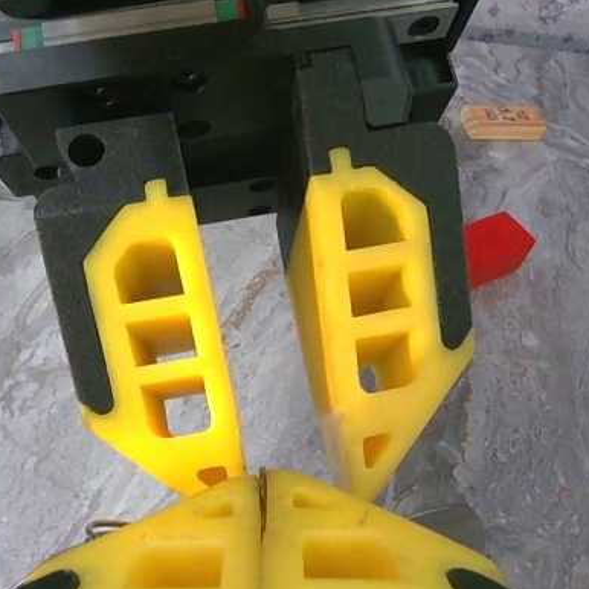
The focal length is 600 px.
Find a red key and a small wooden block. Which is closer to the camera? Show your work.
Red key: pixel (495, 244), depth ~ 35.8 cm
Small wooden block: pixel (504, 119), depth ~ 47.5 cm
Compare the depths: 35.8 < 47.5
Closer to the camera: red key
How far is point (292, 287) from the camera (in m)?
0.138
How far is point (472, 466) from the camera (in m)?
0.298
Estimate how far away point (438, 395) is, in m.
0.105
